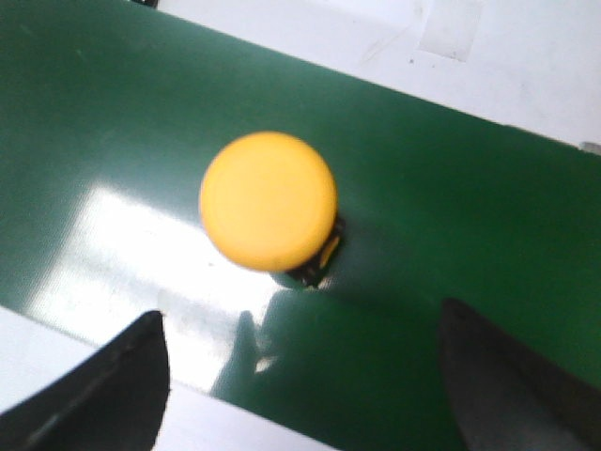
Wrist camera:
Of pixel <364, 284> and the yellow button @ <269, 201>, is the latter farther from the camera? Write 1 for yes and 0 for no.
0
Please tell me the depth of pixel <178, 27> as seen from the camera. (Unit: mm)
Close to 214 mm.
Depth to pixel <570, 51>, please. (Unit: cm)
It's 28 cm away.
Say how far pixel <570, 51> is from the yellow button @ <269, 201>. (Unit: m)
Estimated: 0.26 m.
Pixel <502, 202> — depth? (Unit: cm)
That's 19 cm.
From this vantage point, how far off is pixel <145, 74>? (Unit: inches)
Roughly 8 in.
